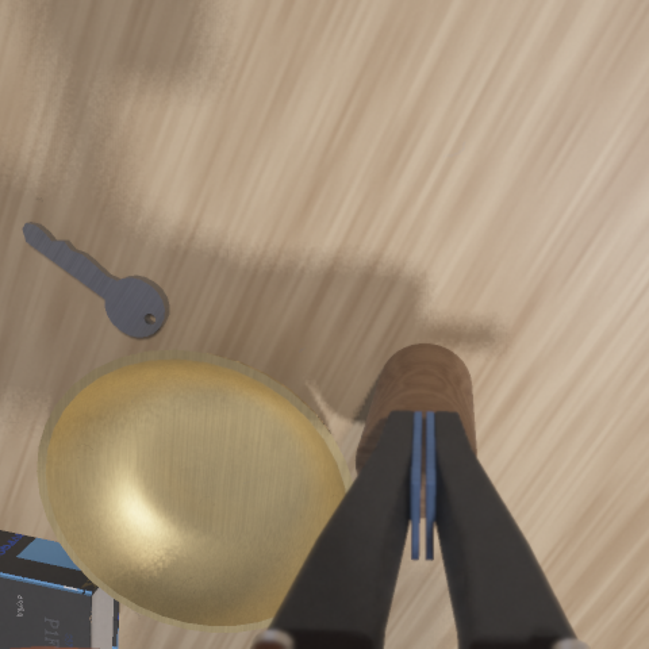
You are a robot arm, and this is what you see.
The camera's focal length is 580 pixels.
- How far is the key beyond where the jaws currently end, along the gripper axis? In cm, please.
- 6.2 cm
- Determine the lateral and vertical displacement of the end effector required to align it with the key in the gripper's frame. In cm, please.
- 10.3 cm left; 2.0 cm up
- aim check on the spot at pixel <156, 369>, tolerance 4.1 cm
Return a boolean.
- false
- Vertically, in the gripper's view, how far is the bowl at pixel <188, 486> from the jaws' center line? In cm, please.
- 5.4 cm down
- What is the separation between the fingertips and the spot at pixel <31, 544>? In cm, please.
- 18.8 cm
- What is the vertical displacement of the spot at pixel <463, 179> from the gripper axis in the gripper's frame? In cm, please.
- 5.7 cm up
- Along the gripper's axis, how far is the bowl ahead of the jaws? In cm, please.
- 6.1 cm
